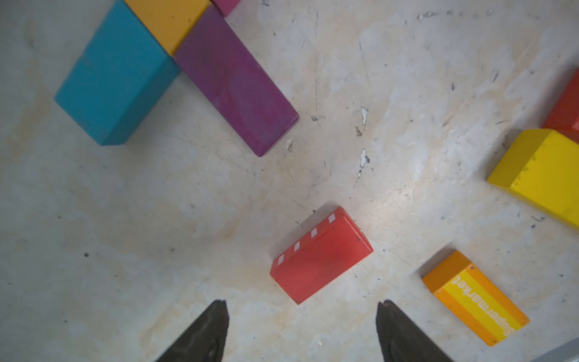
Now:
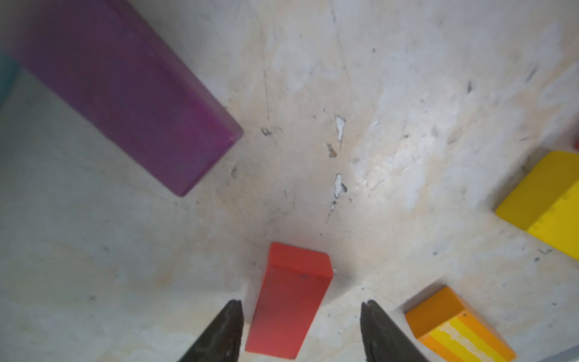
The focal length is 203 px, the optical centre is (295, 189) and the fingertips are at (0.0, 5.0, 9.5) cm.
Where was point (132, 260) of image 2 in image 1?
[208, 216]
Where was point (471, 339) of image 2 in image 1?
[483, 296]
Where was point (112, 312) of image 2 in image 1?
[183, 264]
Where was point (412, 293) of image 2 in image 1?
[427, 257]
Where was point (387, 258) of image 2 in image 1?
[403, 222]
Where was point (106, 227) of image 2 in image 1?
[196, 188]
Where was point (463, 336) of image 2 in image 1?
[475, 292]
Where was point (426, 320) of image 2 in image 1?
[440, 278]
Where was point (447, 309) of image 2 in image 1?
[457, 267]
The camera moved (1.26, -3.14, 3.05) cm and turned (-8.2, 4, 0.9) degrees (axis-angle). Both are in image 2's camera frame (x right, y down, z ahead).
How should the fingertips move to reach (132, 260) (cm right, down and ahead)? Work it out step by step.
Same point in image 1: (208, 216)
Lens distortion: small
Without the rotation = (208, 216) rotated by (8.2, -4, -0.9) degrees = (192, 189)
Parallax in y = 189 − 260 = -71 px
Pixels from centre = 189 − 189 = 0 px
Depth = (focal length × move down − pixels from centre × move ahead) ÷ parallax = (203 × (-3.14) − 0 × 3.05) ÷ (-71) = (-637.42 − 0) ÷ (-71) = -637.42 ÷ (-71) = 9.0 cm
Right of the camera = (x − centre x) × depth ÷ focal length = (132 − 295) × 9.0 ÷ 203 = -7.2 cm
Down from the camera = (y − centre y) × depth ÷ focal length = (260 − 189) × 9.0 ÷ 203 = 3.1 cm
From the fingertips = (right, down, depth) − fingertips = (-7.2, 3.1, 9.0) − (0.0, 5.0, 9.5) = (-7.2, -1.9, -0.5) cm
Would closing now pinch that exact spot? no
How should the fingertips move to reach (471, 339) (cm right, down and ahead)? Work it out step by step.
Same point in image 1: (483, 296)
Lens distortion: small
Without the rotation = (483, 296) rotated by (8.2, -4, -0.9) degrees = (450, 254)
Parallax in y = 254 − 339 = -85 px
Pixels from centre = 254 − 189 = 65 px
Depth = (focal length × move down − pixels from centre × move ahead) ÷ parallax = (203 × (-3.14) − 65 × 3.05) ÷ (-85) = (-637.42 − 198.25) ÷ (-85) = -835.67 ÷ (-85) = 9.8 cm
Right of the camera ≈ 8.6 cm
Down from the camera ≈ 6.8 cm
From the fingertips = (right, down, depth) − fingertips = (8.6, 6.8, 9.8) − (0.0, 5.0, 9.5) = (8.6, 1.8, 0.3) cm
Would closing now pinch that exact spot? no
